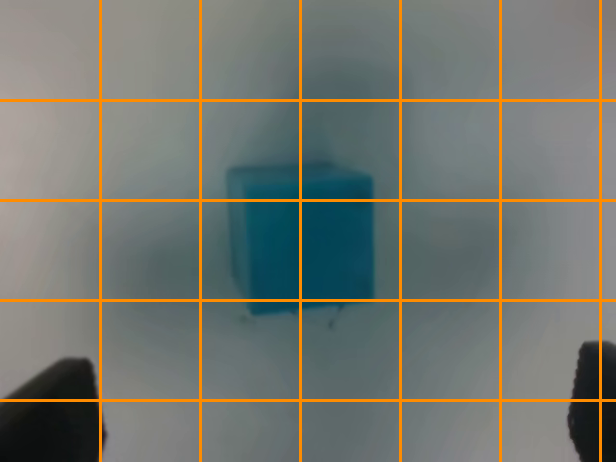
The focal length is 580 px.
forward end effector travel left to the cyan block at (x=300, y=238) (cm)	6
